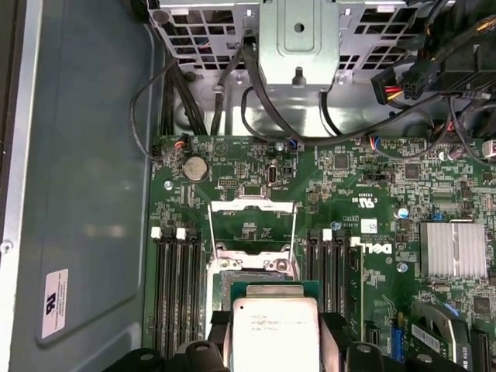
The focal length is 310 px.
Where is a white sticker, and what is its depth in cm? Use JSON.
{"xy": [56, 283], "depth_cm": 15.0}
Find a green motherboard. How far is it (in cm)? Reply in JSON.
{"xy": [353, 212], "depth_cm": 25.3}
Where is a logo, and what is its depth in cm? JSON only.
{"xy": [369, 248], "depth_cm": 25.0}
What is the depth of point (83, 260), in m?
0.17
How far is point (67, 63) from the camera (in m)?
0.15
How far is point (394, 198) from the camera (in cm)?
25.2
